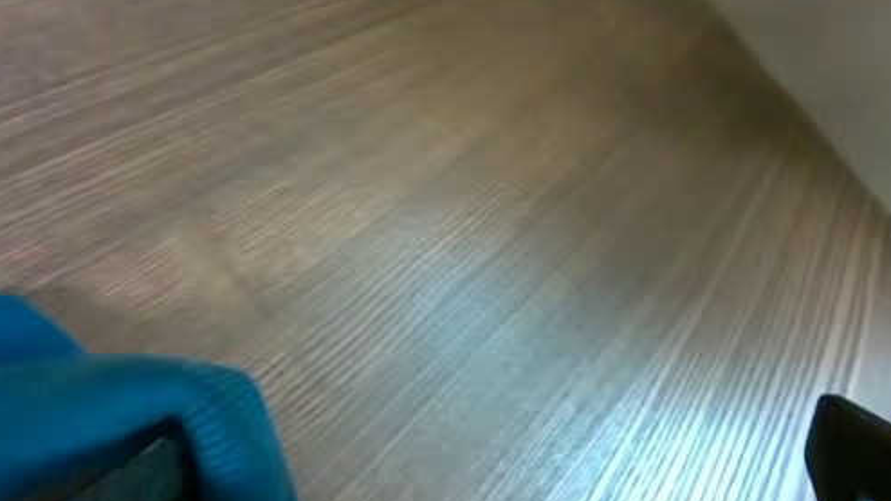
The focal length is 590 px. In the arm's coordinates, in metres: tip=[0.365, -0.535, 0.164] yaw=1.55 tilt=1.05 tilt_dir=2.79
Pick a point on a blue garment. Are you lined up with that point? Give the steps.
Blue garment: at (53, 402)
Spot straight below the gripper: (307, 489)
Error right in the image: about -0.083 m
Error up in the image: about 0.018 m
Image right, in the arm's axes = (cos(yaw), sin(yaw)) = (cos(1.55), sin(1.55)) = (0.021, 1.000)
Image up, in the arm's axes = (-sin(yaw), cos(yaw)) = (-1.000, 0.021)
Move = error right * image right + error up * image up = -0.083 * (0.021, 1.000) + 0.018 * (-1.000, 0.021) = (-0.020, -0.083) m
Target = tip + move = (0.365, -0.535) + (-0.020, -0.083) = (0.345, -0.618) m
Distance to move = sqrt((-0.020)^2 + (-0.083)^2) = 0.085 m
Lined up (within 0.02 m)? 0.085 >= 0.02, so no
